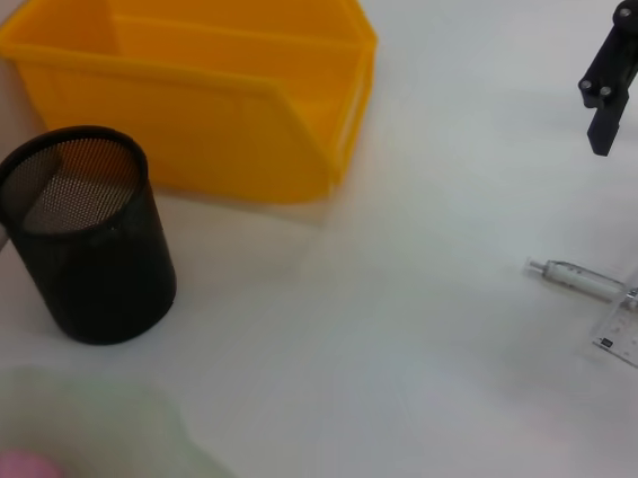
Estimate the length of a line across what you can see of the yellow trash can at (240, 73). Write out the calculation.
True size ~ 25.3 cm
Opposite edges: (1, 55), (371, 84)
Size in the image = sqrt((371 - 1)**2 + (84 - 55)**2) = 371 px
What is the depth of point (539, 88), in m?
0.55
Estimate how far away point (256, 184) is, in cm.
46.3
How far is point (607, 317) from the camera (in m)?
0.39
